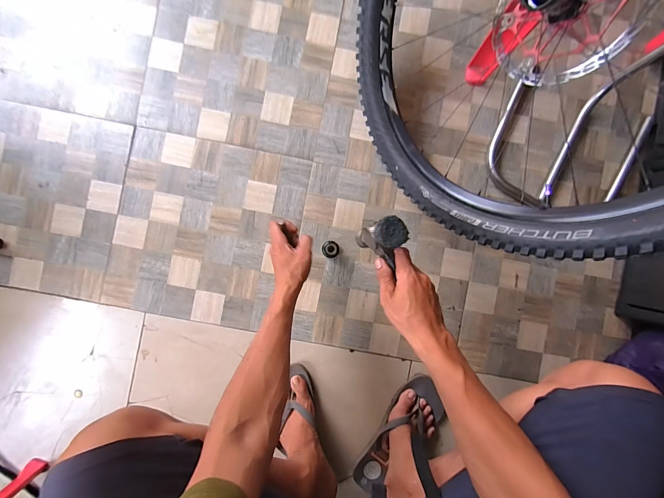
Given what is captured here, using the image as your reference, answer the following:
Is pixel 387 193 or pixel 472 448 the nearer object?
pixel 472 448

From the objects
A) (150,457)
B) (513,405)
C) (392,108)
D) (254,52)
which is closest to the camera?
(150,457)

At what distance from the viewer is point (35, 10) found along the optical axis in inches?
26.29

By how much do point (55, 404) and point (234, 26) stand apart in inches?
36.68

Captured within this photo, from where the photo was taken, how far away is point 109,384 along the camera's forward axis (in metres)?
0.670

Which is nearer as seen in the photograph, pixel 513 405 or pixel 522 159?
pixel 513 405

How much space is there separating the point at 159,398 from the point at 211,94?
0.686m

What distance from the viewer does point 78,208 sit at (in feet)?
2.196

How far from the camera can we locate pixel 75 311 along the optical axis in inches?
26.50

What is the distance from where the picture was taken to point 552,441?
37.5cm

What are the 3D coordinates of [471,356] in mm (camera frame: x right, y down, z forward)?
(319, 245, 695)

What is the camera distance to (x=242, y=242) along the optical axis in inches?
26.83

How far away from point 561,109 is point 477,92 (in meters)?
0.206

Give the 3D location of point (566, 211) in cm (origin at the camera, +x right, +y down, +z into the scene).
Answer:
(34.0, -5.5, 44.1)

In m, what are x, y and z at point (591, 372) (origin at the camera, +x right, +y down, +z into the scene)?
(0.357, 0.170, 0.419)

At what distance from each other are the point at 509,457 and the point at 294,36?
0.836 meters

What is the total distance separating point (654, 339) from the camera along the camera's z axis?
0.626 m

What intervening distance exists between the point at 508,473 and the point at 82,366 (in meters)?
0.814

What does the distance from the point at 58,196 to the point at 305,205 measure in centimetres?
54.3

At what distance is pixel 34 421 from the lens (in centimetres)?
66.9

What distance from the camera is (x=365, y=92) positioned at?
63.7cm

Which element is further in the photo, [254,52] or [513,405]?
[254,52]

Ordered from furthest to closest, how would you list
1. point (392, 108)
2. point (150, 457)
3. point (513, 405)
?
point (392, 108)
point (513, 405)
point (150, 457)
